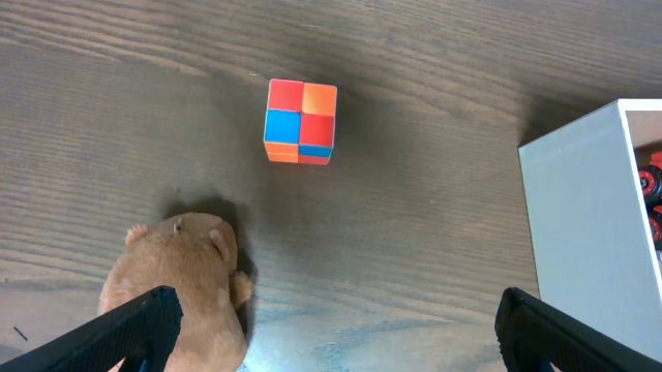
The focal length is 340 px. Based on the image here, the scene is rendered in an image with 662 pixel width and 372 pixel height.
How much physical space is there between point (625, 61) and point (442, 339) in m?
0.345

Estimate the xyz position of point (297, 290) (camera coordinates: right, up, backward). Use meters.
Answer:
(-0.029, -0.083, -0.266)

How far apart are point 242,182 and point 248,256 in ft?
0.199

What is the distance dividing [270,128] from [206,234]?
8.3 centimetres

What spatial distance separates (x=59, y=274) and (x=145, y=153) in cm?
10.9

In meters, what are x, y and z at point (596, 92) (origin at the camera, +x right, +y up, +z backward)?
(0.266, 0.096, -0.337)

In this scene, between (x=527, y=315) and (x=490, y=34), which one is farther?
(x=490, y=34)

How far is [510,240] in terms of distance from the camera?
0.295m

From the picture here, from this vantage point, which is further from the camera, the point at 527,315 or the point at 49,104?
the point at 49,104

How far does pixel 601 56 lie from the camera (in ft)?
1.138

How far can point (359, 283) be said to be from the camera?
0.273 m

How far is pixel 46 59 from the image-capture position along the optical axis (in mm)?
279

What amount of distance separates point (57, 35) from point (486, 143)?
1.279 ft

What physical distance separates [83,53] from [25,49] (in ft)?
0.146

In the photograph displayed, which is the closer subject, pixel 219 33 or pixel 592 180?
pixel 592 180

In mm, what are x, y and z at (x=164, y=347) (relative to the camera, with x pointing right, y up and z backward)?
(-46, -44, -90)

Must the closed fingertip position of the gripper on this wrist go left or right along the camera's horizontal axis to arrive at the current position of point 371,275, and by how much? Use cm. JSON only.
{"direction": "right", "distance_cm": 3.2}

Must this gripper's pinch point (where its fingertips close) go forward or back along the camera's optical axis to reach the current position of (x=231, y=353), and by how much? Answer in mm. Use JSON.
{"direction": "forward", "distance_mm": 108}

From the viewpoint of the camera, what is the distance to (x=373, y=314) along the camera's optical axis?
269 millimetres

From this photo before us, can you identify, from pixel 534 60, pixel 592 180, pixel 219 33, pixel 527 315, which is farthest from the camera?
pixel 534 60

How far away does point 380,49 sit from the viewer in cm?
31.8

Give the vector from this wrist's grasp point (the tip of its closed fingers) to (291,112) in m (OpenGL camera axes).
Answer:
(-0.030, 0.087, -0.146)

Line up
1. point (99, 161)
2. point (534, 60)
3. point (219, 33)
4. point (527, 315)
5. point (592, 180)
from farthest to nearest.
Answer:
point (534, 60), point (219, 33), point (99, 161), point (592, 180), point (527, 315)

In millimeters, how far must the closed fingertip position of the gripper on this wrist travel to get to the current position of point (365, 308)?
187

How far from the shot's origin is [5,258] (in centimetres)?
24.6

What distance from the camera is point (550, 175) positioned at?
270 mm

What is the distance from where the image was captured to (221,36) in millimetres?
302
